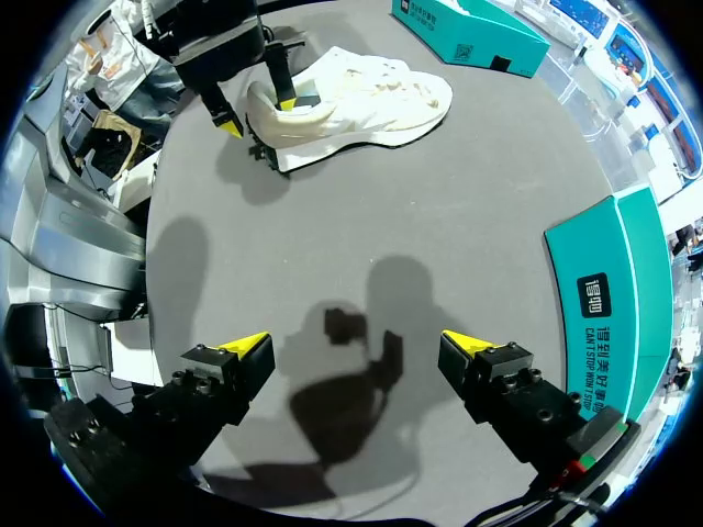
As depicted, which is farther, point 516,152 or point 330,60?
point 516,152

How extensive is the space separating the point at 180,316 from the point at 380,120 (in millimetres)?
369

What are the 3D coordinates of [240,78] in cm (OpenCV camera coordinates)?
(-25.4, -37.9, 35.3)

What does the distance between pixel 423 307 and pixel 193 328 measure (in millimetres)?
293

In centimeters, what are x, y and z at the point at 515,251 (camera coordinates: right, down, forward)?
(21.1, -0.1, 25.8)

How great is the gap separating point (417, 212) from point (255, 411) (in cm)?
32.0

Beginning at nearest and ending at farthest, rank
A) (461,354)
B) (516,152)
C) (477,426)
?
(461,354) → (477,426) → (516,152)

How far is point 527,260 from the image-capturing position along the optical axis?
25.5 cm

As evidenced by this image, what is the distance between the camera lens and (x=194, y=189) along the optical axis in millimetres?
289

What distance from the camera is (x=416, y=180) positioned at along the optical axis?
11.11 inches

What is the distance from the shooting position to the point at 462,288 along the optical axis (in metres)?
0.250

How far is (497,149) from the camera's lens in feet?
0.967

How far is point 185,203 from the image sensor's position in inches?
11.19

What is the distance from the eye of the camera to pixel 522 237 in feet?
0.860

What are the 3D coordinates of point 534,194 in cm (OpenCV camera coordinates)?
(27.6, -9.0, 27.7)

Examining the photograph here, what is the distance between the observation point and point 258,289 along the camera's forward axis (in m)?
0.255

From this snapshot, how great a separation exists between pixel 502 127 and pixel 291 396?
0.515 m

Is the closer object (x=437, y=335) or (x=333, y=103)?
(x=333, y=103)

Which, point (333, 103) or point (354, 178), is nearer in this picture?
point (333, 103)

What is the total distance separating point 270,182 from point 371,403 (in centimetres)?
30.1

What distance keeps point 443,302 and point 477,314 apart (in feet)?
0.157

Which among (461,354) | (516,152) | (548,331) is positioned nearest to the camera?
(461,354)

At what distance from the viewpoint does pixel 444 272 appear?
255mm
